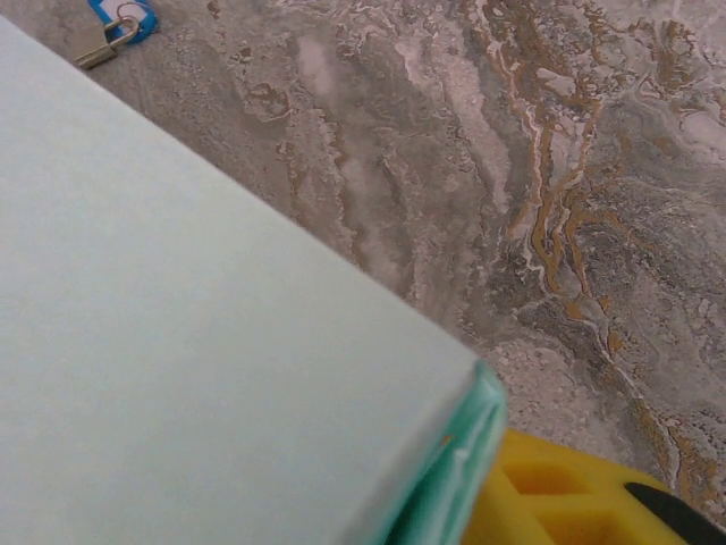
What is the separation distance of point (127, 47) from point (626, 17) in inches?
8.57

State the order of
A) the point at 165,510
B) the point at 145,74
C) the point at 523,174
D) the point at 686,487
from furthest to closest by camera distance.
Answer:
the point at 145,74 > the point at 523,174 > the point at 686,487 > the point at 165,510

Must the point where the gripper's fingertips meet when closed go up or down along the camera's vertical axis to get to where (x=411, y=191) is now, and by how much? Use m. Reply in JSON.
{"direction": "up", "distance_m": 0.065}

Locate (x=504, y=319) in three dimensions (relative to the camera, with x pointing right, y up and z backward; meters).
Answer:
(0.046, -0.015, -0.144)

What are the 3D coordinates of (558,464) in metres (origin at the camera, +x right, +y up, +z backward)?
(0.031, -0.031, -0.070)

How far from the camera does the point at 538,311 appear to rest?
143 mm

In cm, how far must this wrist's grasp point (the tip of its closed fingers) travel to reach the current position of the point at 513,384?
6.4

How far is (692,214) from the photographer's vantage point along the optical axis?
0.14 meters

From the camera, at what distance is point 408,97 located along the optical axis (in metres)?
0.17

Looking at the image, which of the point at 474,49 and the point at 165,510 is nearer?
the point at 165,510

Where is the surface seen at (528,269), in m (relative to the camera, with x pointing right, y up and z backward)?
(0.055, 0.001, -0.148)

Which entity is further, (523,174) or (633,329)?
(523,174)

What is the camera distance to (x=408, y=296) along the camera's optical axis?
0.15 meters

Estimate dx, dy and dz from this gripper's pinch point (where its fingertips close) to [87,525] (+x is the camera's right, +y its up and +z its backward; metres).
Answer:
(-0.033, 0.006, 0.043)

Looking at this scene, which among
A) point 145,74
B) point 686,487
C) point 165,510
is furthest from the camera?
point 145,74

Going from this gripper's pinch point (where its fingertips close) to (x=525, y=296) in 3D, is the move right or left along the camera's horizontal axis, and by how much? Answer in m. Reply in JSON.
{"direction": "right", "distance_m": 0.052}

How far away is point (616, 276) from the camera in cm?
14.3

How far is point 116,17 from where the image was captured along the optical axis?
212mm

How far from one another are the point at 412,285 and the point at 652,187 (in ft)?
0.29

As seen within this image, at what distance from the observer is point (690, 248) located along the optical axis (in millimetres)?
142

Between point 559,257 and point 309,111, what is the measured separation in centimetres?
11.2

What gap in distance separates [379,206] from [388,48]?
72 mm

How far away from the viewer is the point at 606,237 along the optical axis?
14.7 cm

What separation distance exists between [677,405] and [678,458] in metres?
0.01

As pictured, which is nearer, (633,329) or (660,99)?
(633,329)

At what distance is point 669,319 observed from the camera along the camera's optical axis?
0.14 metres

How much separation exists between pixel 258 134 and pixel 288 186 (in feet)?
0.10
